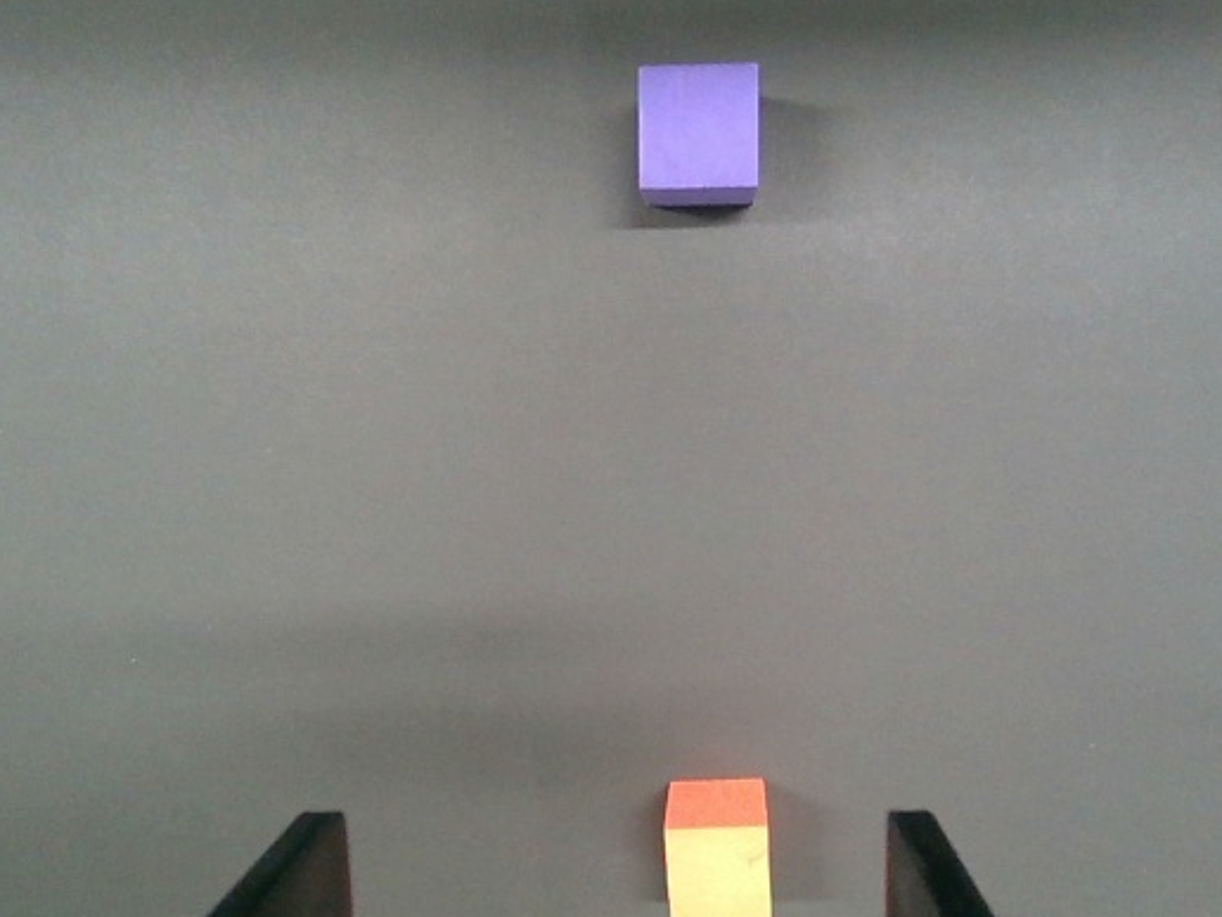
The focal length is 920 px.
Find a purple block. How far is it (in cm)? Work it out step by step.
Location: (697, 112)
Endpoints: (698, 65), (698, 204)
Span in the image = 204 - 65 = 139 px
Actual span ≈ 6.7 cm
Distance from the camera = focal length · actual span / span in the image = 920 · 6.7 / 139 = 44.3 cm
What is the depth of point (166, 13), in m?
0.52
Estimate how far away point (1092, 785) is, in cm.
57.1
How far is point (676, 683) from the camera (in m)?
0.58
